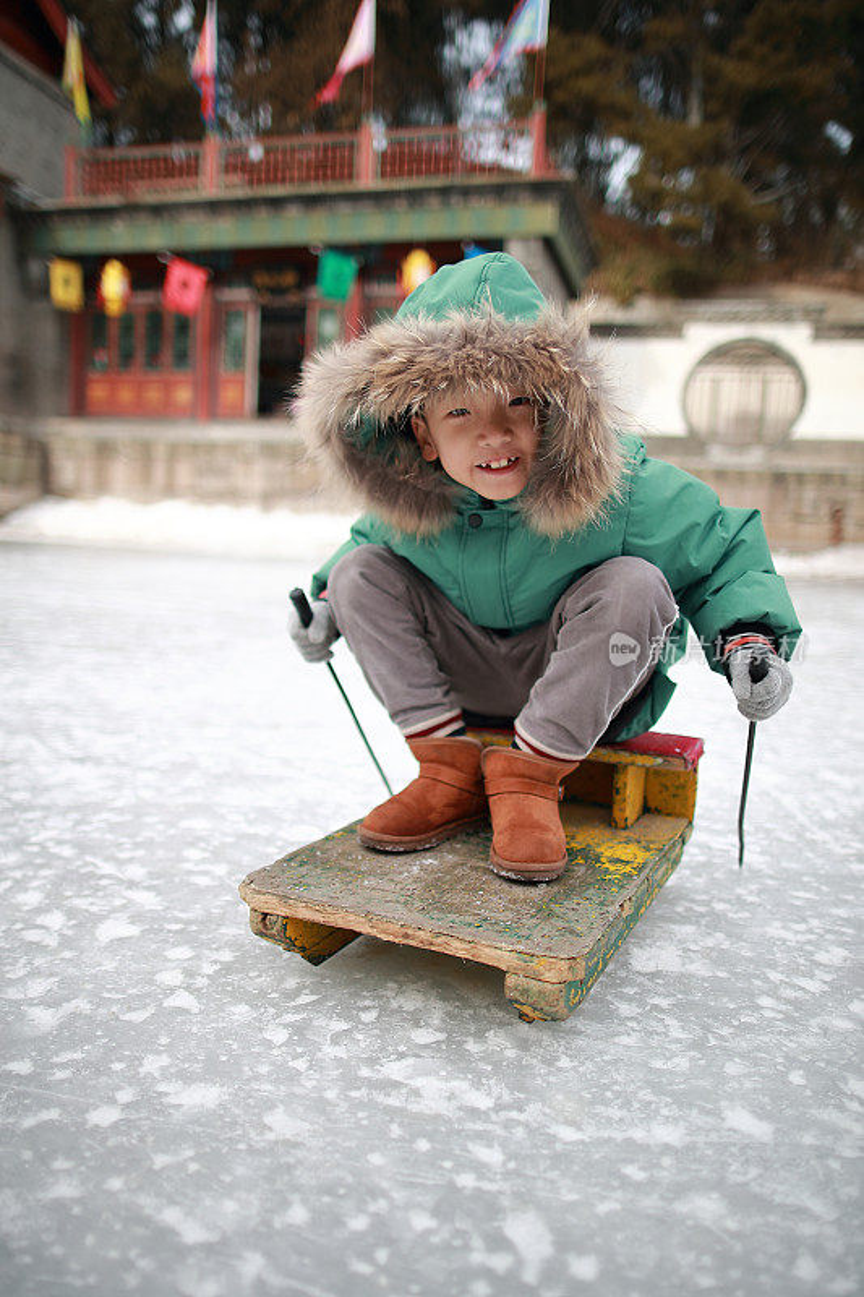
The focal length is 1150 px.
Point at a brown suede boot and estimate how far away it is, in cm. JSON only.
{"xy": [526, 814], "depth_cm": 136.6}
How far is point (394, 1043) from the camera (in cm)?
117.1
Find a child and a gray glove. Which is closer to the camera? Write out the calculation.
Child: at (519, 560), depth ≈ 153.5 cm
Gray glove: at (764, 688), depth ≈ 138.7 cm
Depths: 138.7 < 153.5
Answer: gray glove
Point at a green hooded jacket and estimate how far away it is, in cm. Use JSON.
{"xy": [563, 482], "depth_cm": 145.1}
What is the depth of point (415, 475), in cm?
159.1
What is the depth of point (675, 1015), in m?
1.243
